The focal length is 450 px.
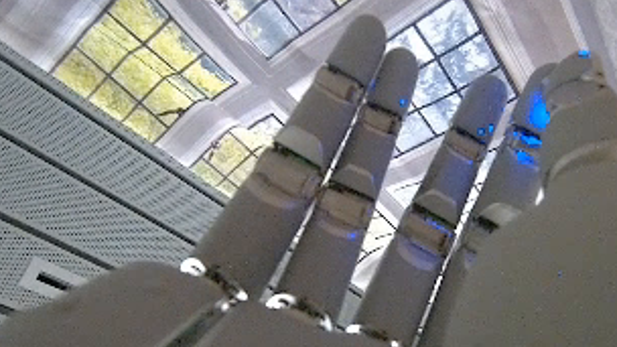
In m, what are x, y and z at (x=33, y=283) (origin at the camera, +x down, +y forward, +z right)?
(0.265, 1.276, -0.670)

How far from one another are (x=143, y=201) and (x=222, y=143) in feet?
2.615

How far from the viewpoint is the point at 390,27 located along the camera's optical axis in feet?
1.911

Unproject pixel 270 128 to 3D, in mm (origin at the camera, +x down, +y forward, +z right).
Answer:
(-62, 762, -52)

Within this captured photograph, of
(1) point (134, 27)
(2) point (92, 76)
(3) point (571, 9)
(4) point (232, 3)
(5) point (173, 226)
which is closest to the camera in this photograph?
(3) point (571, 9)

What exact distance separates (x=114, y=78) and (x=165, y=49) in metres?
0.146

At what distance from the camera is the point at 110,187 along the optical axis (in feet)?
4.936

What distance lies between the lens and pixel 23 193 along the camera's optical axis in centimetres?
134.5

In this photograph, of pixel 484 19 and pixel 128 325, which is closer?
pixel 128 325

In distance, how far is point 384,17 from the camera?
0.575 metres

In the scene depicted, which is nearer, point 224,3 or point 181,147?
point 224,3

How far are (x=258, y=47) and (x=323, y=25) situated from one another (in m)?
0.100

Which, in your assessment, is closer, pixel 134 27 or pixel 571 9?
pixel 571 9

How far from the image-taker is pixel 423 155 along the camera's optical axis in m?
0.716

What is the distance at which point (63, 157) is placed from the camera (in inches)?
57.09

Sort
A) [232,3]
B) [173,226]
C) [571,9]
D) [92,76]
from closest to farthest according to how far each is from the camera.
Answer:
[571,9]
[232,3]
[92,76]
[173,226]

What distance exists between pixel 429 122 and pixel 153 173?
1.158m

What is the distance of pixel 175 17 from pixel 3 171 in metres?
0.912

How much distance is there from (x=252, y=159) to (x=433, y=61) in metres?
0.397

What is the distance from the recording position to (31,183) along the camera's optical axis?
1.367m

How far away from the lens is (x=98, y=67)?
2.622 ft

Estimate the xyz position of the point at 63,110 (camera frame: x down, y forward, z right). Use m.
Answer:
(-0.155, 1.504, -0.681)

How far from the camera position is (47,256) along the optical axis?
132.3 centimetres
